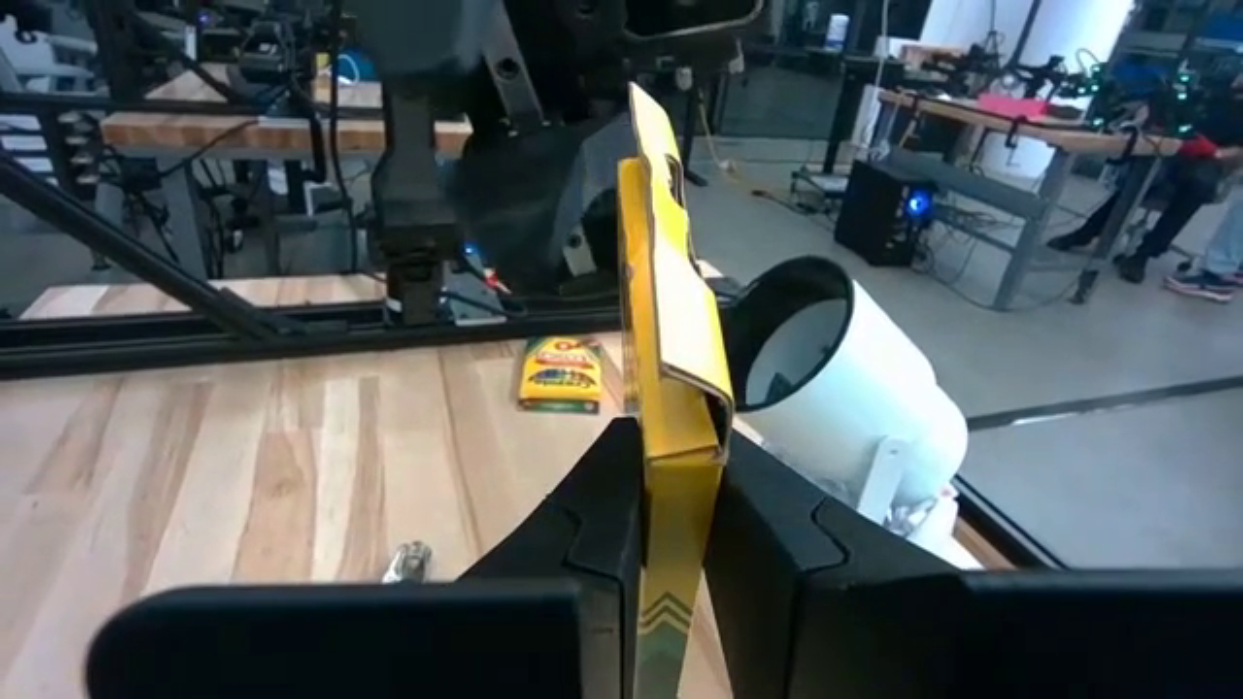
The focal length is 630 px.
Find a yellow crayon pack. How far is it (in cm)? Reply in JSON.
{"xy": [564, 375], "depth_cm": 58.9}
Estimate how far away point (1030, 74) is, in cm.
332.0
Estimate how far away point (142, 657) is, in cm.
3.3
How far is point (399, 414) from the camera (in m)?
0.529
